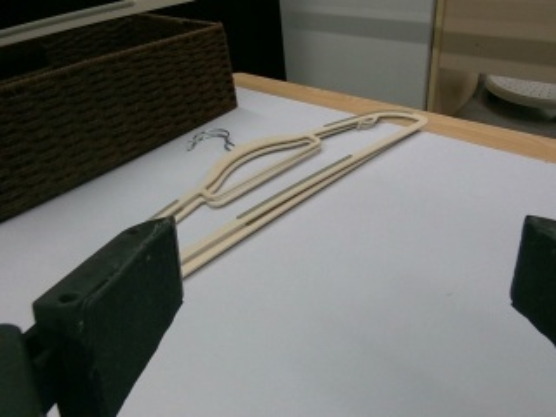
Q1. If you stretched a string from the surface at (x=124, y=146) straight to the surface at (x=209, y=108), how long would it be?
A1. 13 cm

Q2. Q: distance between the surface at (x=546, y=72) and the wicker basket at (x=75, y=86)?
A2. 139 cm

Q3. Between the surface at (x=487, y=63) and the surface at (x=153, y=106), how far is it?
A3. 128 cm

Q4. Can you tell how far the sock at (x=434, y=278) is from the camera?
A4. I can't find the sock in this picture.

